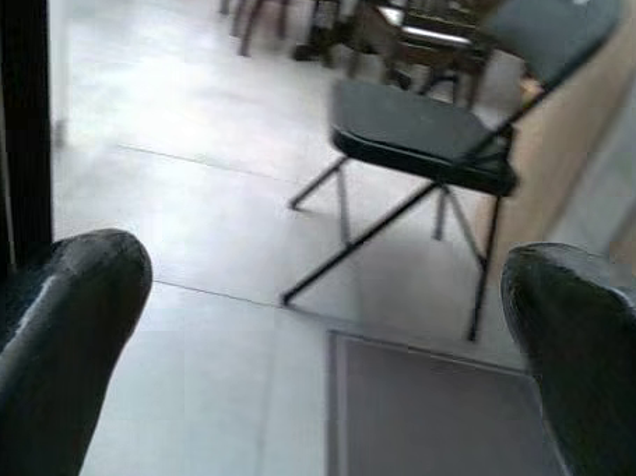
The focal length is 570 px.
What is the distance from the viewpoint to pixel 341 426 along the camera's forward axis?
1.014 metres

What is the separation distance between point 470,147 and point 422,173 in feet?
0.421

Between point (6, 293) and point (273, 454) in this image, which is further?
point (273, 454)

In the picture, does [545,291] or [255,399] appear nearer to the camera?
[545,291]

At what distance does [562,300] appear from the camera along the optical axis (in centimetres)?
8.8

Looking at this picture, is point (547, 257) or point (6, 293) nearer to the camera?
point (6, 293)

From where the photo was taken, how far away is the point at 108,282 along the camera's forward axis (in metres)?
0.085

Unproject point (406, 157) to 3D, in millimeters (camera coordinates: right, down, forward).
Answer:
(155, -145, 1014)

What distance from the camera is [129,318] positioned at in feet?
0.344

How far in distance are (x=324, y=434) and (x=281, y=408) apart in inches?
3.42

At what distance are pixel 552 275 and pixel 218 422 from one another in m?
0.938

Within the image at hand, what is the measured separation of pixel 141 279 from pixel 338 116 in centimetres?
98.9

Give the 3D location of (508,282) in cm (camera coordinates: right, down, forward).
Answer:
(3.3, 0.8, 10.2)

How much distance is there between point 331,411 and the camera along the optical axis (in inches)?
40.76

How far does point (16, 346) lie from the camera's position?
6.3 cm

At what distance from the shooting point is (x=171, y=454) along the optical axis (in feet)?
2.917

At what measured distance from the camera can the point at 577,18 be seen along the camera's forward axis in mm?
928
